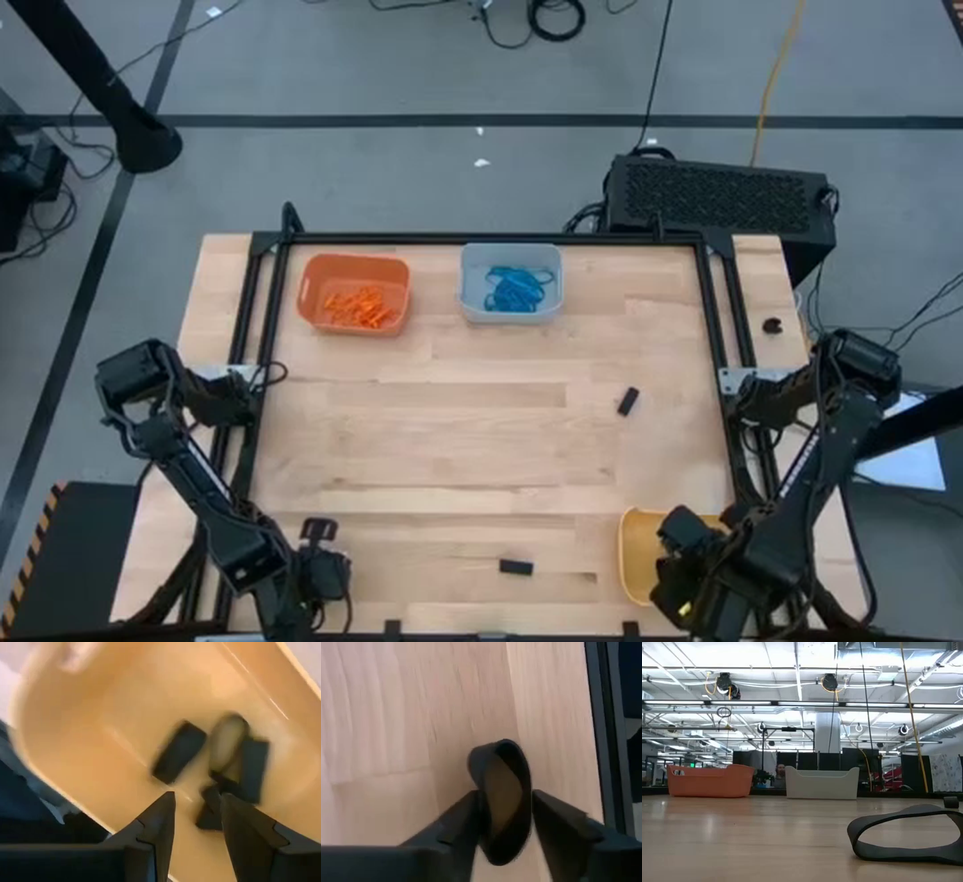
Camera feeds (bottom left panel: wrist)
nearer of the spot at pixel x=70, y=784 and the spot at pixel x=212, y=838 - The spot at pixel x=70, y=784
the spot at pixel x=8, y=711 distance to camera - 20.2cm
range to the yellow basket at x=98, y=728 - 18.2cm
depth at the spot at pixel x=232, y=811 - 8.5cm
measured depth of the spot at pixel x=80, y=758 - 15.1cm
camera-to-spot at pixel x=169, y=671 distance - 16.9cm
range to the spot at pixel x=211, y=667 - 16.4cm
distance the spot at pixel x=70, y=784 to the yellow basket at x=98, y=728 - 6.4cm
